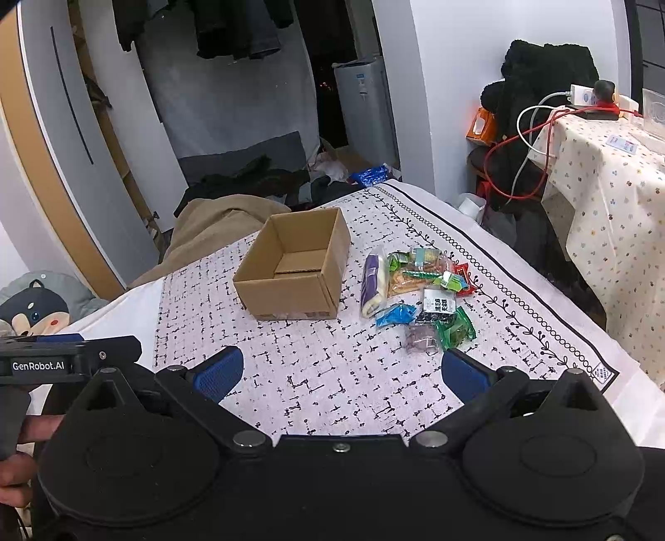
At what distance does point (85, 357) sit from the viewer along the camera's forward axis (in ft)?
0.41

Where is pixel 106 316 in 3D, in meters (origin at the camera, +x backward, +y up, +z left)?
(-0.628, -0.110, 0.601)

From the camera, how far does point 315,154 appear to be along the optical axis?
7.020 feet

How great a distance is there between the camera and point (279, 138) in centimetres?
198.8

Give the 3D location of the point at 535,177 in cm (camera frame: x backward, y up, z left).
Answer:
(-76.8, 29.0, -58.9)

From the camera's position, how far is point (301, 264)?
61.2cm

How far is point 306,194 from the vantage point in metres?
1.61

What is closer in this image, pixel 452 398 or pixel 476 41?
pixel 452 398

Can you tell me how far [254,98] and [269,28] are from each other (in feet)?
2.65

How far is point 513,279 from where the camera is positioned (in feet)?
1.52

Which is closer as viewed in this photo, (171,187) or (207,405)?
(207,405)

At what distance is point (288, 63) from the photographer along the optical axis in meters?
1.72

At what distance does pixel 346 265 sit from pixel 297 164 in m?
1.67

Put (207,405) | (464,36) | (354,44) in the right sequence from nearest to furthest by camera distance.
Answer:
(207,405), (464,36), (354,44)

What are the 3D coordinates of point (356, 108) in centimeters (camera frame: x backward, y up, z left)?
(-153.6, 91.1, -9.2)

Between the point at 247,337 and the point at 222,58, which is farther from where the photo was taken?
the point at 222,58

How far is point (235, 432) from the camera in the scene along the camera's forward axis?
0.06 m

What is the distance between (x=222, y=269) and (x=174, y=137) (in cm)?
158.0

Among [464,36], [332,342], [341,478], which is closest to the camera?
[341,478]

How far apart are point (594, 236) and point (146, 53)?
7.345 feet

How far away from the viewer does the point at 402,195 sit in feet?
2.38

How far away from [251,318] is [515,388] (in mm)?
501

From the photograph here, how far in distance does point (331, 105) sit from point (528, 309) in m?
2.05
